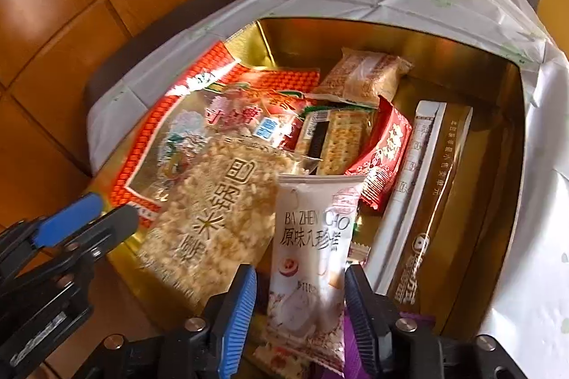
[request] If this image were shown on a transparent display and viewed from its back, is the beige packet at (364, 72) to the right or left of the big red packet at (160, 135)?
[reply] Left.
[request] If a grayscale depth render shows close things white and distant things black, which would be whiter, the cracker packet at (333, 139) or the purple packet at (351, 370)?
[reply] The purple packet.
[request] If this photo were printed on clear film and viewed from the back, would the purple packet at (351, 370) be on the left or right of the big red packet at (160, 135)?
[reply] Left.
